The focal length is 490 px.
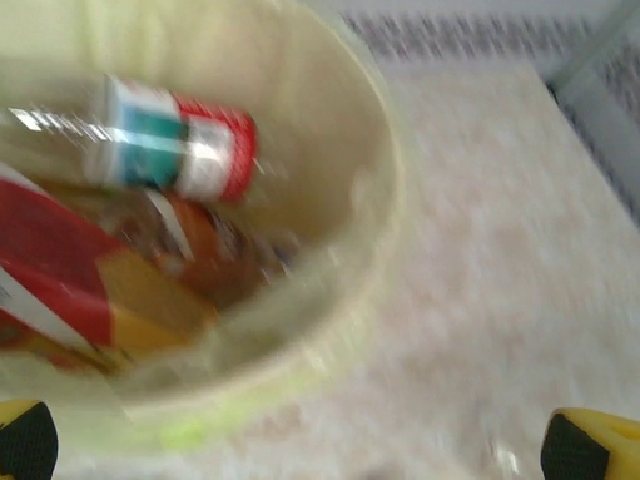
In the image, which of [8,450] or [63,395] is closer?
[8,450]

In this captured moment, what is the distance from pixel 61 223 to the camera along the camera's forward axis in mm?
206

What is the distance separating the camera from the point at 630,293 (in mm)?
672

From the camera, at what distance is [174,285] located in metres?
0.251

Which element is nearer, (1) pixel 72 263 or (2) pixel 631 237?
(1) pixel 72 263

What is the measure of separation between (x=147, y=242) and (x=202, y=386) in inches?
5.14

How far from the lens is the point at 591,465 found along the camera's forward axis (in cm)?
8.1

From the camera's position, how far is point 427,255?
60.6cm

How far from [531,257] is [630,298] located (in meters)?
0.149

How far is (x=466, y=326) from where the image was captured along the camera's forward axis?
0.574 m

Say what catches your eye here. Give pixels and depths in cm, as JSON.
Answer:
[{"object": "liner", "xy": [316, 357], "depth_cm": 18.7}]

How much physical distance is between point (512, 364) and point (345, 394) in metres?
0.208

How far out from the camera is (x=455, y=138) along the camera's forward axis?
2.360 feet

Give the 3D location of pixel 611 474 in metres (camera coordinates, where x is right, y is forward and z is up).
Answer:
(0.045, 0.077, -0.036)

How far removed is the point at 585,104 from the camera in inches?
34.08

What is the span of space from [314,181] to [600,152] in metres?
0.709

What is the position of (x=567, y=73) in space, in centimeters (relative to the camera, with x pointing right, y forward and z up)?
(42.4, 86.4, 28.5)
